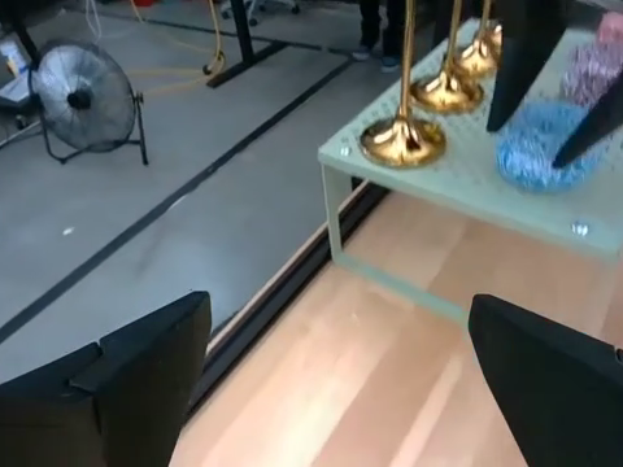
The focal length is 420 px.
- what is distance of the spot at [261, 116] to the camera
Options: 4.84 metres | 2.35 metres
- 2.35 metres
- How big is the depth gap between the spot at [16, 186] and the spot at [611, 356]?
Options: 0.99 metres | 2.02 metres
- 2.02 metres
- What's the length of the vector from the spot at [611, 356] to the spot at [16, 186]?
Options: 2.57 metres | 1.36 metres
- 2.57 metres
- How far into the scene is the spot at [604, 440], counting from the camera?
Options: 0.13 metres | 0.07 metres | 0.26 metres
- 0.07 metres
